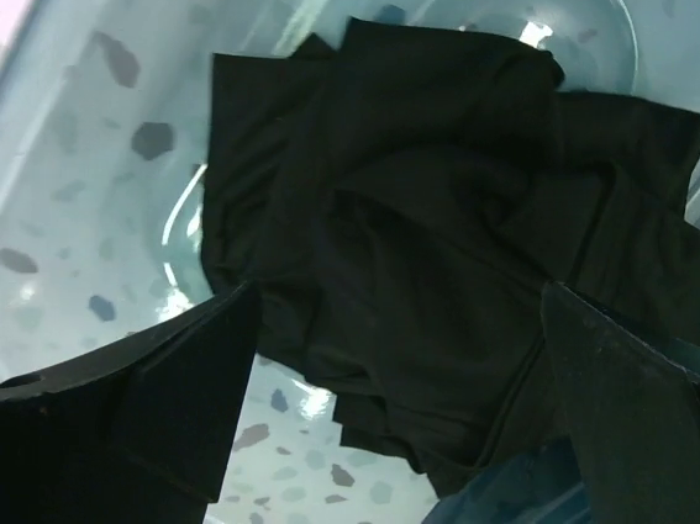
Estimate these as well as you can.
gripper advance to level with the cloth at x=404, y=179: 0.039 m
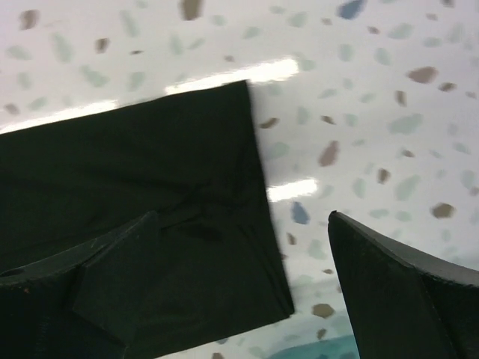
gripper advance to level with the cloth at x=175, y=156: 0.077 m
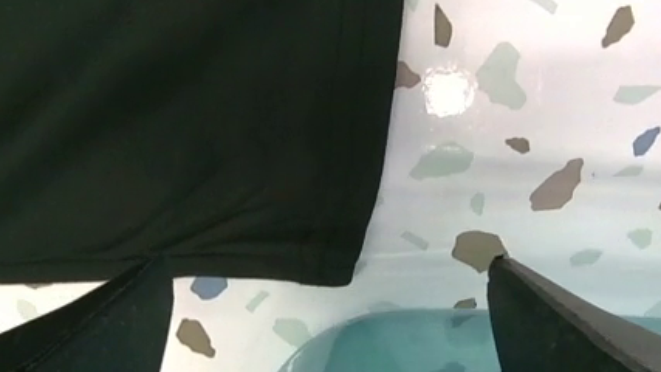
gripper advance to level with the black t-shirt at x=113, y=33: 0.068 m
